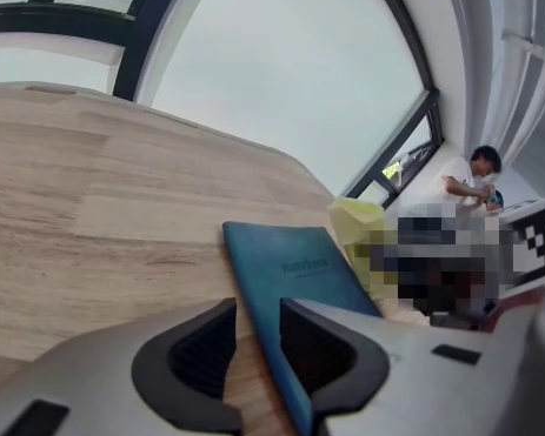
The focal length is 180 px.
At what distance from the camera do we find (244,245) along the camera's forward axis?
14.6 cm

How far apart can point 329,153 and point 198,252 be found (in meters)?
1.197

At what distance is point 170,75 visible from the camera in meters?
0.499

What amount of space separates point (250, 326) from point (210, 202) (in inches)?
4.88

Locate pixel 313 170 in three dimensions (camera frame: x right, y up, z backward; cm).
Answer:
(29.0, 32.8, -120.9)

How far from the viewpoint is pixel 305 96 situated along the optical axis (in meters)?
0.786

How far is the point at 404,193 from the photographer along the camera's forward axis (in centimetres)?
190.0

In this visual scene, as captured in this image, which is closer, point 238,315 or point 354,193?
point 238,315

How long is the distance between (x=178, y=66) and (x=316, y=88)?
25.50 inches

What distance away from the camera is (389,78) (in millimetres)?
851

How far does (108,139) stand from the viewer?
15.2 centimetres

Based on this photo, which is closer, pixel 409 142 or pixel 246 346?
pixel 246 346

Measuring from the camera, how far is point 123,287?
79mm

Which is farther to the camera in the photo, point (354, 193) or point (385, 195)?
point (385, 195)

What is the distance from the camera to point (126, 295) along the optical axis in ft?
0.253

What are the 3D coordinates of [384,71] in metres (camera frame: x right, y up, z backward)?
(0.702, 0.889, -0.804)

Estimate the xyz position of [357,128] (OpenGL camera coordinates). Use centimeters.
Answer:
(58.1, 60.0, -107.4)

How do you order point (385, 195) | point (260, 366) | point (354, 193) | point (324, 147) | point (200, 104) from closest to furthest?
point (260, 366), point (200, 104), point (324, 147), point (354, 193), point (385, 195)

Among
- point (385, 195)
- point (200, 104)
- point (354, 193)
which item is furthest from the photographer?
point (385, 195)

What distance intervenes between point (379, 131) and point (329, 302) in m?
1.469

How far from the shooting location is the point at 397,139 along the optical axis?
1.225 meters

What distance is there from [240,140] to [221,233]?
1.079ft

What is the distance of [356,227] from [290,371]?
0.155 meters
